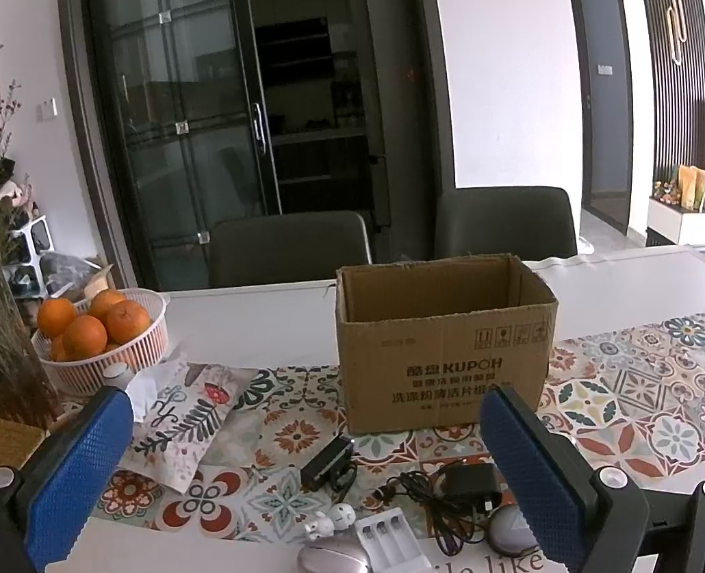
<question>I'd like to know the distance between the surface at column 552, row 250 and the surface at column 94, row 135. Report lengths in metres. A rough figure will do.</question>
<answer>1.80</answer>
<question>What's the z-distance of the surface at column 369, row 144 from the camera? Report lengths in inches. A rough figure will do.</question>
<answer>70</answer>
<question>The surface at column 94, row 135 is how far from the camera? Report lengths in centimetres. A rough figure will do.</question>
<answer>151</answer>
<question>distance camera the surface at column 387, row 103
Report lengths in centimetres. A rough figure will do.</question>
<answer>168</answer>
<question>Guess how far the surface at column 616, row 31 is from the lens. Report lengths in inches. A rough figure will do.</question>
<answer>94</answer>
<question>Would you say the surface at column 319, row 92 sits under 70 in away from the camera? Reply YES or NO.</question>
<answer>NO</answer>
